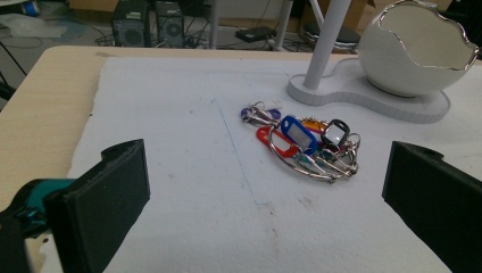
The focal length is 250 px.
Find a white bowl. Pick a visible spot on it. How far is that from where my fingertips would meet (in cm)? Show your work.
Where the fingertips would meet: at (262, 152), depth ≈ 11.4 cm
White bowl: at (417, 52), depth ≈ 37.2 cm
Ahead = object depth − fingertip depth = 37.2 − 11.4 = 25.8 cm
Right of the fingertips ≈ 25.9 cm
Down from the fingertips ≈ -13.5 cm
Total distance = √(ahead² + right² + down²) = √(25.8² + 25.9² + (-13.5)²) = 39.0 cm
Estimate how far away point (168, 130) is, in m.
0.242
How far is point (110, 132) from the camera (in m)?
0.228
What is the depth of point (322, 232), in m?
0.182
